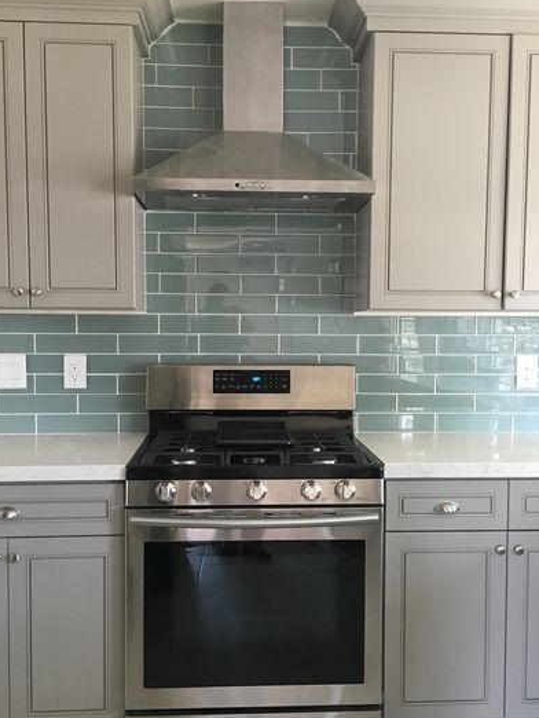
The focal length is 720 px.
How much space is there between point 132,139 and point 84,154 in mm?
163

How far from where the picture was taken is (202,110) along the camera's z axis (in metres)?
2.66

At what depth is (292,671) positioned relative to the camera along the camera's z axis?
2147mm

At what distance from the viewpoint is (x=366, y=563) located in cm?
213

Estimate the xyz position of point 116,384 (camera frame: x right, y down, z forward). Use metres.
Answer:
(-0.57, 0.10, 2.69)

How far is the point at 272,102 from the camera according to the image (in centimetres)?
250

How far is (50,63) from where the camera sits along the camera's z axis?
7.62 feet

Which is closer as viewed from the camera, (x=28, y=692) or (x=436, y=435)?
(x=28, y=692)

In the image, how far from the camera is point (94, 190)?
7.74ft

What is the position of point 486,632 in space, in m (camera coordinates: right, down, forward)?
(0.67, 0.84, 2.20)

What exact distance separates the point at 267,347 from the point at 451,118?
3.36ft

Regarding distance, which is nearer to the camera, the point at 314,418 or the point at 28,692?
the point at 28,692

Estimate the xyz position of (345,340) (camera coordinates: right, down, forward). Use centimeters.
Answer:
(29, -7, 273)

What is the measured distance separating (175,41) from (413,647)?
7.34ft

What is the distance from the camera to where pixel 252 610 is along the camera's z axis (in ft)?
6.99

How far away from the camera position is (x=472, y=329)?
276 cm

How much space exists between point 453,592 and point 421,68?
1.69 meters

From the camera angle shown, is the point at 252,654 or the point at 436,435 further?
the point at 436,435

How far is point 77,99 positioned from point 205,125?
19.9 inches

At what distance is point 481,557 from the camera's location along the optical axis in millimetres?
2189

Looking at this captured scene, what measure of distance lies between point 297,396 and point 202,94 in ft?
3.82
